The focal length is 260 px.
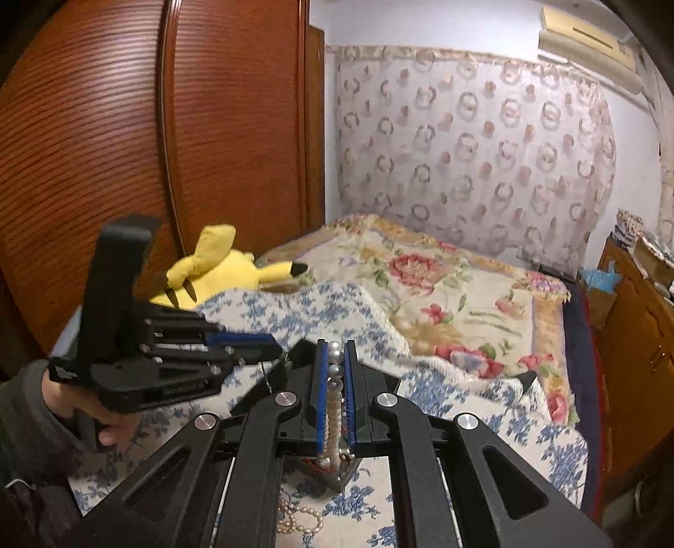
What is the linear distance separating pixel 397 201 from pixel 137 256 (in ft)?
6.986

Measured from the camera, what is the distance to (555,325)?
2.422 ft

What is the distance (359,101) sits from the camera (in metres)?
1.736

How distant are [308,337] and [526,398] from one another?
0.563m

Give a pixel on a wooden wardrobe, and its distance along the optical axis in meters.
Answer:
(147, 126), 0.563 meters

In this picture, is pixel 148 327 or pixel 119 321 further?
pixel 148 327

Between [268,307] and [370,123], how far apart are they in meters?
1.947

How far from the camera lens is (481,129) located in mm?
1379

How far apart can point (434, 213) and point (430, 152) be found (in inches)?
19.21

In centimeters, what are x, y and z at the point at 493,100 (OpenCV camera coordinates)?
(110.4, -128.2, 120.9)

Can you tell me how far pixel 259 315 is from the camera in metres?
0.425

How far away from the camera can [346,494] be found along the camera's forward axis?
0.194m

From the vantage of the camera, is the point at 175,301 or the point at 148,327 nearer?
the point at 148,327

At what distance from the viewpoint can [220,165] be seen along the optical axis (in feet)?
2.782

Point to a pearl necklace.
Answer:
(334,404)

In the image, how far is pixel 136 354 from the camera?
118 millimetres

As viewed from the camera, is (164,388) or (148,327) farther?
(148,327)

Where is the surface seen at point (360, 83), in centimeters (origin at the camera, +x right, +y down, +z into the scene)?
(20.7, -163.8, 164.6)

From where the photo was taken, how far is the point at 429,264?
3.693ft
